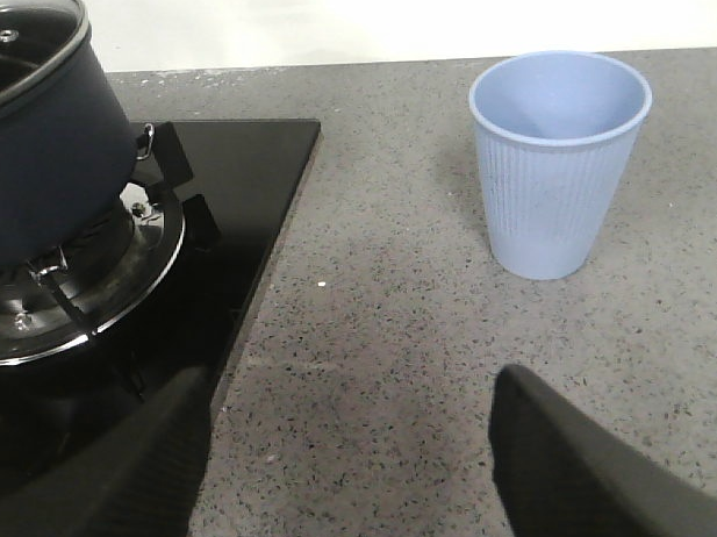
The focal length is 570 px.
Ranking the surface at (532, 367) and the surface at (226, 265) by depth, the farther comes out as the surface at (226, 265).
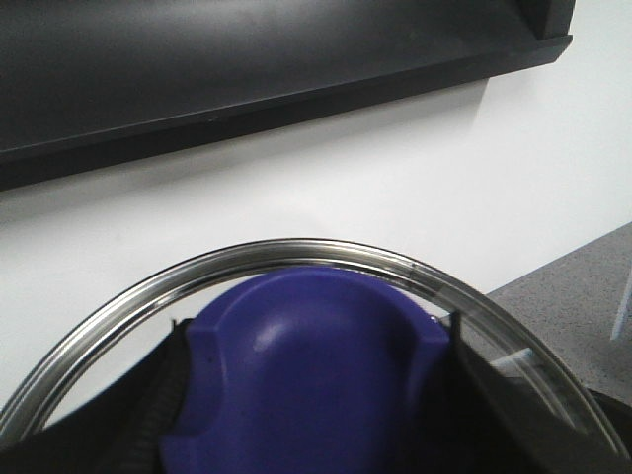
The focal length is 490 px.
Ranking the surface at (284, 314) and the surface at (73, 116) by depth, the farther comes out as the surface at (73, 116).
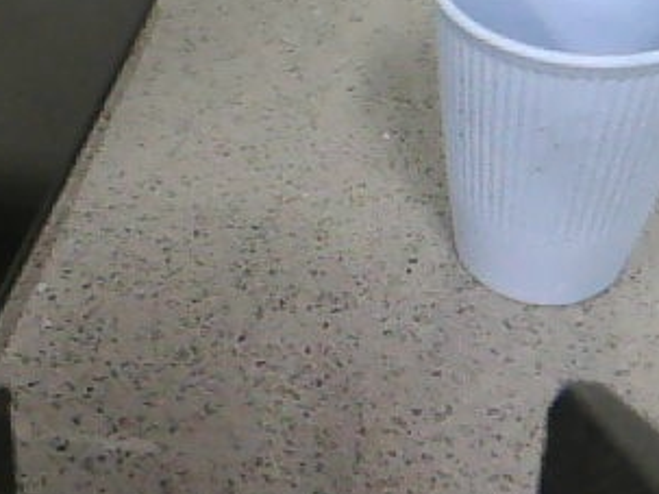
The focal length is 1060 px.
Ranking the surface at (251, 31) and the surface at (527, 323) by depth, the farther comes out as the surface at (251, 31).
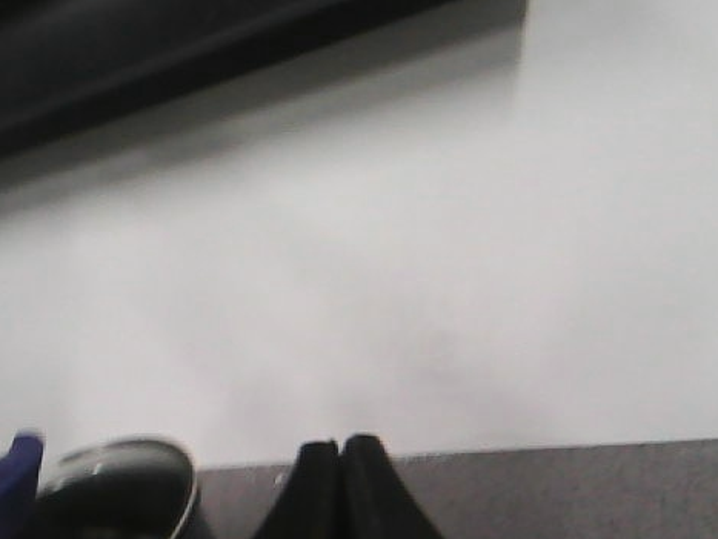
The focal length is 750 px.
Ranking the surface at (100, 297) and the surface at (681, 28) by depth, the farther comes out as the surface at (100, 297).
